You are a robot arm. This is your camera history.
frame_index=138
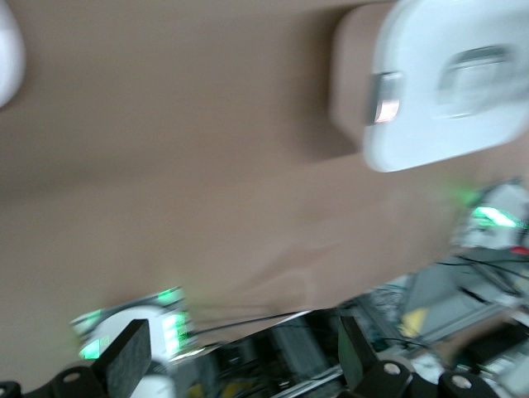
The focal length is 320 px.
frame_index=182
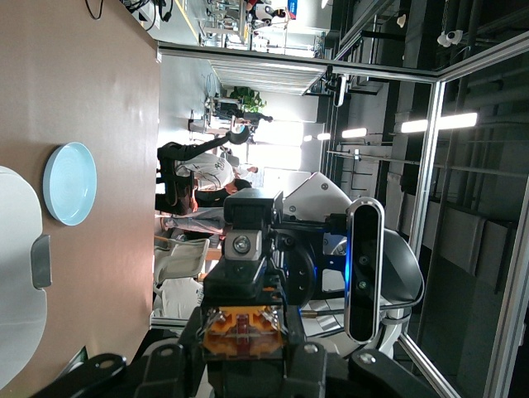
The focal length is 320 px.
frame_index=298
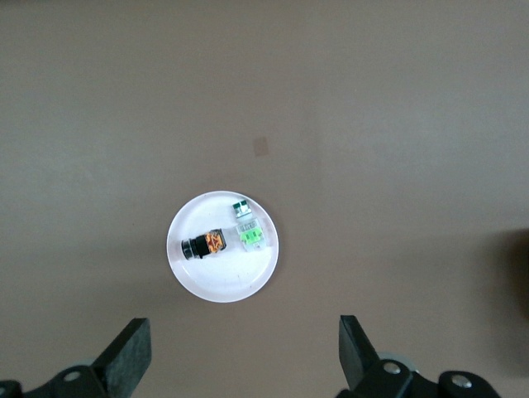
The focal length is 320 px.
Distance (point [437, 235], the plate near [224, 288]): 371 mm
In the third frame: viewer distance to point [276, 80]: 527 mm
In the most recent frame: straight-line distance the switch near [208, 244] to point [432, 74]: 459 mm
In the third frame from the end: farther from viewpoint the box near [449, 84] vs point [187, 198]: point [187, 198]
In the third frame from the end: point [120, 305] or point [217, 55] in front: point [217, 55]
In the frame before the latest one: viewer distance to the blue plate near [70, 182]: 703 mm
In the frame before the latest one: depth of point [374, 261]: 236 mm
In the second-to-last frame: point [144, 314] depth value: 1384 mm
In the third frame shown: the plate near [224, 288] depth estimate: 545 mm
